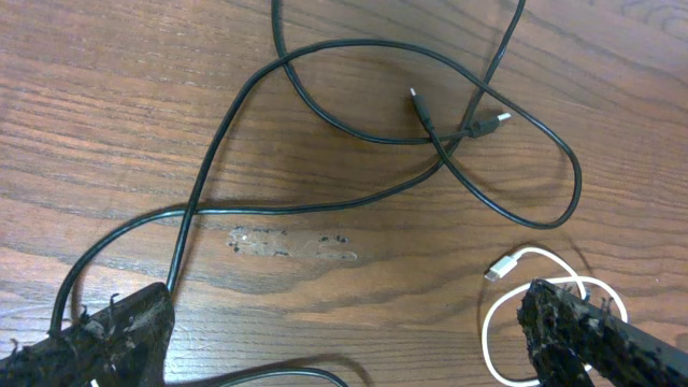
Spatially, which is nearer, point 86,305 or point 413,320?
point 86,305

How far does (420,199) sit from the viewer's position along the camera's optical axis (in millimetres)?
245

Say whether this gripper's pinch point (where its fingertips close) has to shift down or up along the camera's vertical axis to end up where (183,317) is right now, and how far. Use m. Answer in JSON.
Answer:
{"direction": "down", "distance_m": 0.037}

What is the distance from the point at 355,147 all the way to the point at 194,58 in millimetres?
117

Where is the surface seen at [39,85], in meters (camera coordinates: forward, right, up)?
(0.194, -0.170, 0.060)

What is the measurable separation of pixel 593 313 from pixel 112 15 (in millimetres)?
269

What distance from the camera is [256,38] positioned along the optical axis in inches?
9.03

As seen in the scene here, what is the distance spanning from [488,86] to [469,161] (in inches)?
2.40

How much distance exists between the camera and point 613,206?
289 millimetres

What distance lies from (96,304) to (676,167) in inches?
18.22

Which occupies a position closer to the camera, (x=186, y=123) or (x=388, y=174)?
(x=186, y=123)

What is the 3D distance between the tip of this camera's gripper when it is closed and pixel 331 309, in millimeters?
131

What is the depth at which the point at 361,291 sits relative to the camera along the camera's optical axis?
0.23 metres

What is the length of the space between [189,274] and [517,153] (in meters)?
0.25

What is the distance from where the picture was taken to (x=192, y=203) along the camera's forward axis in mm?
203

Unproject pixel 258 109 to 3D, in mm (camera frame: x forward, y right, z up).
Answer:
(224, -53, 53)

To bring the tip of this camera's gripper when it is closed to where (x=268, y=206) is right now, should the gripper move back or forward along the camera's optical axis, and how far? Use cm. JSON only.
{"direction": "forward", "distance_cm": 12.3}

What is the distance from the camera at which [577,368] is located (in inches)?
3.16

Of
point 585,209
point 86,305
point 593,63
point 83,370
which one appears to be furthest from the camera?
point 593,63

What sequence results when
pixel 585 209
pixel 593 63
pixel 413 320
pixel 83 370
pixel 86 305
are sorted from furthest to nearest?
pixel 593 63, pixel 585 209, pixel 413 320, pixel 86 305, pixel 83 370

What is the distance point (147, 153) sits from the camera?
0.20m

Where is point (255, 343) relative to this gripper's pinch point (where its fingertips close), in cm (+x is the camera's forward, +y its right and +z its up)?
(11.2, -5.1, -5.5)

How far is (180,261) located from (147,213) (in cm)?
3.4

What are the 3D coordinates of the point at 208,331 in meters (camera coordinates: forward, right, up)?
(0.201, -0.077, -0.081)

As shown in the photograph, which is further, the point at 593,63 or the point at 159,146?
the point at 593,63

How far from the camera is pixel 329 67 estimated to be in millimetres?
240

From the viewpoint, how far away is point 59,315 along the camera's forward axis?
18.2 cm
